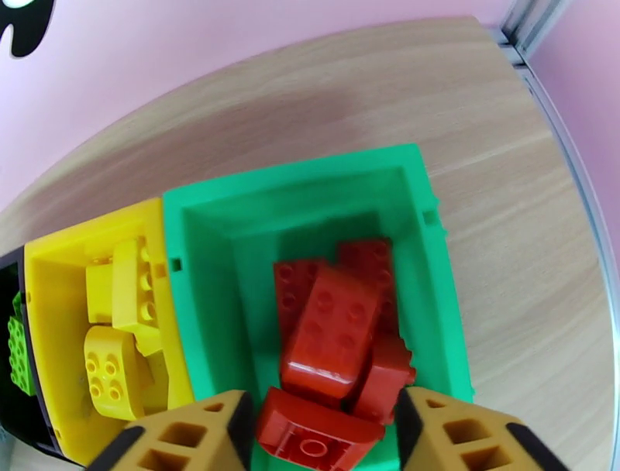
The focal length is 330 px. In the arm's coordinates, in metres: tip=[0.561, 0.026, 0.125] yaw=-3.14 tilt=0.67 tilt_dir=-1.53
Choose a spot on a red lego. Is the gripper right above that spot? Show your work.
Red lego: at (328, 347)
Spot straight below the gripper: (329, 374)
Error right in the picture ≈ 0.000 m
Error up in the picture ≈ 0.013 m
Picture right, in the arm's axes = (cos(yaw), sin(yaw)) = (cos(-3.14), sin(-3.14)) = (-1.000, -0.002)
Picture up, in the arm's axes = (-sin(yaw), cos(yaw)) = (0.002, -1.000)
Move = error right * picture right + error up * picture up = 0.000 * (-1.000, -0.002) + 0.013 * (0.002, -1.000) = (0.000, -0.013) m
New position = tip + move = (0.561, 0.026) + (0.000, -0.013) = (0.561, 0.013) m
Length of the move = sqrt(0.000^2 + (-0.013)^2) = 0.013 m
Lined up (within 0.02 m)? 0.013 < 0.02, so yes
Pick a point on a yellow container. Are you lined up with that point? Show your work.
Yellow container: at (56, 259)
Spot straight below the gripper: (329, 374)
Error right in the picture ≈ -0.173 m
Error up in the picture ≈ 0.052 m
Picture right, in the arm's axes = (cos(yaw), sin(yaw)) = (cos(-3.14), sin(-3.14)) = (-1.000, -0.002)
Picture up, in the arm's axes = (-sin(yaw), cos(yaw)) = (0.002, -1.000)
Move = error right * picture right + error up * picture up = -0.173 * (-1.000, -0.002) + 0.052 * (0.002, -1.000) = (0.173, -0.052) m
New position = tip + move = (0.561, 0.026) + (0.173, -0.052) = (0.734, -0.026) m
Length of the move = sqrt(0.173^2 + (-0.052)^2) = 0.181 m
Lined up (within 0.02 m)? 0.181 >= 0.02, so no
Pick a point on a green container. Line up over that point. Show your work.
Green container: at (233, 225)
Spot straight below the gripper: (329, 374)
Error right in the picture ≈ -0.053 m
Error up in the picture ≈ 0.076 m
Picture right, in the arm's axes = (cos(yaw), sin(yaw)) = (cos(-3.14), sin(-3.14)) = (-1.000, -0.002)
Picture up, in the arm's axes = (-sin(yaw), cos(yaw)) = (0.002, -1.000)
Move = error right * picture right + error up * picture up = -0.053 * (-1.000, -0.002) + 0.076 * (0.002, -1.000) = (0.053, -0.076) m
New position = tip + move = (0.561, 0.026) + (0.053, -0.076) = (0.614, -0.050) m
Length of the move = sqrt(0.053^2 + (-0.076)^2) = 0.093 m
Lined up before the move (within 0.02 m)? 0.093 >= 0.02, so no
